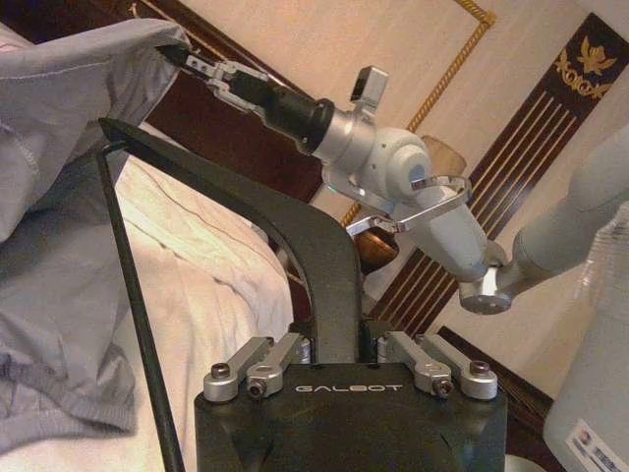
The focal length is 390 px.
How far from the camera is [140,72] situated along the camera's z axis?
38.0 cm

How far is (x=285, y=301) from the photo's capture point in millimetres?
858

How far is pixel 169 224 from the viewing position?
32.08 inches

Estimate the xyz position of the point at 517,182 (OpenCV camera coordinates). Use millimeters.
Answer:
(1011, -294, 1932)

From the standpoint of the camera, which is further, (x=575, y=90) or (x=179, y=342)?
(x=575, y=90)

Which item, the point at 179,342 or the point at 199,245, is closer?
the point at 179,342

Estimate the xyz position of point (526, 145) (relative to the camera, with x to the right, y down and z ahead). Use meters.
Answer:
(1.043, -0.476, 1.907)

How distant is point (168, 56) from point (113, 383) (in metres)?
0.316

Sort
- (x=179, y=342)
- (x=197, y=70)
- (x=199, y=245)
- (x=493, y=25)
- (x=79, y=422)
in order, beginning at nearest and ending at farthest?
(x=79, y=422)
(x=197, y=70)
(x=179, y=342)
(x=199, y=245)
(x=493, y=25)

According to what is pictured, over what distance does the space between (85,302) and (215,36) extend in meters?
1.713

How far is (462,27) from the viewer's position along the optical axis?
5.987ft

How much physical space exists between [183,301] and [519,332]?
78.73 inches

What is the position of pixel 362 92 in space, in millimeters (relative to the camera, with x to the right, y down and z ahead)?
(54, -171, 447)

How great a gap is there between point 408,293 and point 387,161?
1.629 m

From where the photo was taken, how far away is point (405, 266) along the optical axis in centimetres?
197.6

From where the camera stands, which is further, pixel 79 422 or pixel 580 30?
pixel 580 30

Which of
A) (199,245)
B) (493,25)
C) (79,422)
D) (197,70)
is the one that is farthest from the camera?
(493,25)

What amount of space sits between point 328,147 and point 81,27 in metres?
1.847

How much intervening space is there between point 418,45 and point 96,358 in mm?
1946

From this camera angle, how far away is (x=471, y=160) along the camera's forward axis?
6.295 ft

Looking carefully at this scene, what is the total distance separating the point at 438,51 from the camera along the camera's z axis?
1.834 m

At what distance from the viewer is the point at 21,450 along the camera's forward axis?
10.54 inches

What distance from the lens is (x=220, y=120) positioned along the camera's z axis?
1803 mm
